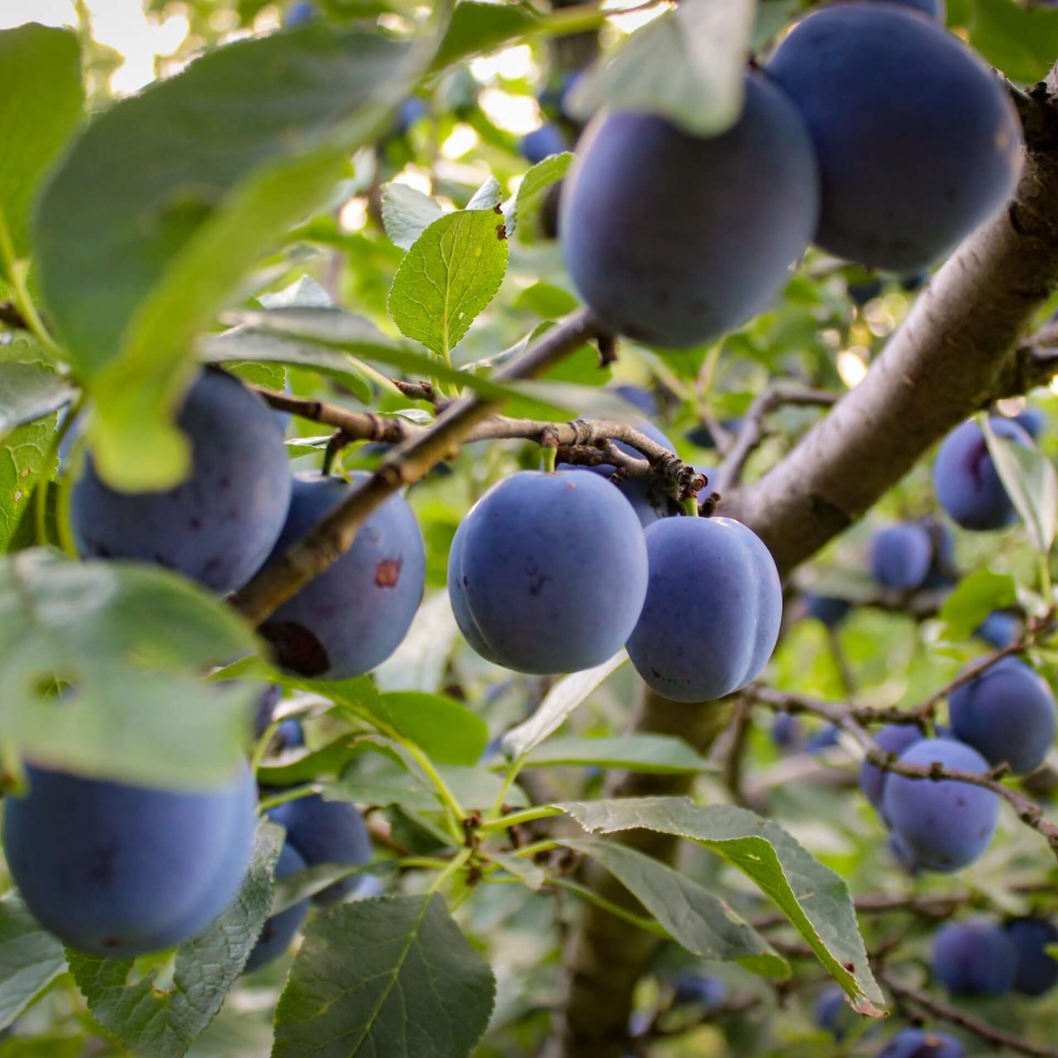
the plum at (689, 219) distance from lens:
21.4cm
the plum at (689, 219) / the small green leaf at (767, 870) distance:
15.9cm
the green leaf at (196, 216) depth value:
20.0cm
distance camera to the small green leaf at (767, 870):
32.2cm
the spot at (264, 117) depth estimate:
20.4cm
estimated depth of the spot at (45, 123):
25.1cm
